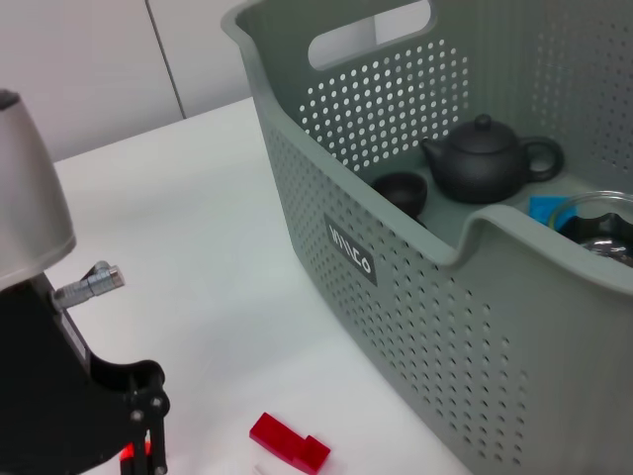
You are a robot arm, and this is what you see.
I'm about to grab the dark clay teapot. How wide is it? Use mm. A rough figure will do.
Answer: 92 millimeters
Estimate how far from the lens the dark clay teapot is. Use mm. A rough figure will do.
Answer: 488 millimeters
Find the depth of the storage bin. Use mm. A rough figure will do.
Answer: 232 millimeters
